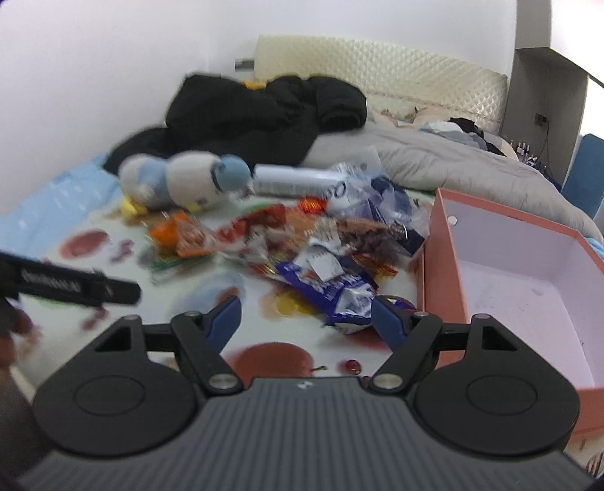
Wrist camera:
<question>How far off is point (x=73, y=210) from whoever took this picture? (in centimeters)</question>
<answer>47.7 centimeters</answer>
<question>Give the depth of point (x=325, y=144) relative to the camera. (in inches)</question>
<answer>27.3 inches</answer>
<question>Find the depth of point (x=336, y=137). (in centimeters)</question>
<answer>71.1 centimeters</answer>
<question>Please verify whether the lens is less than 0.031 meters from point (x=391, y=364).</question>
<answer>no</answer>
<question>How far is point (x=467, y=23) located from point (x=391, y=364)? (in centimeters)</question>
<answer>221.1 centimeters</answer>
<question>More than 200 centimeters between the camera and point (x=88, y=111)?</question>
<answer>no</answer>
